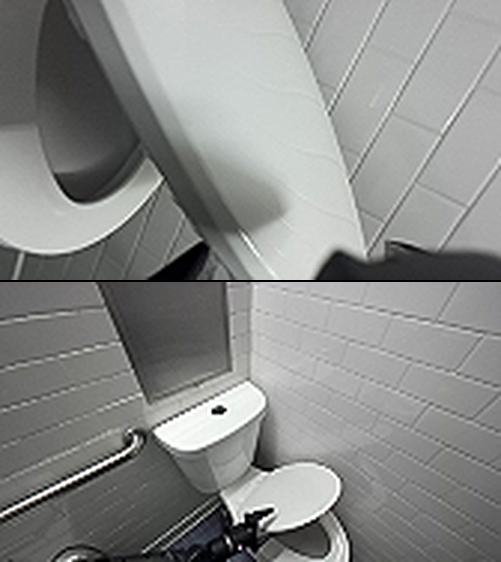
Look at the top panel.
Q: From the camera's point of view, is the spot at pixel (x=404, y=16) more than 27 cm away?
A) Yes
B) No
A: A) Yes
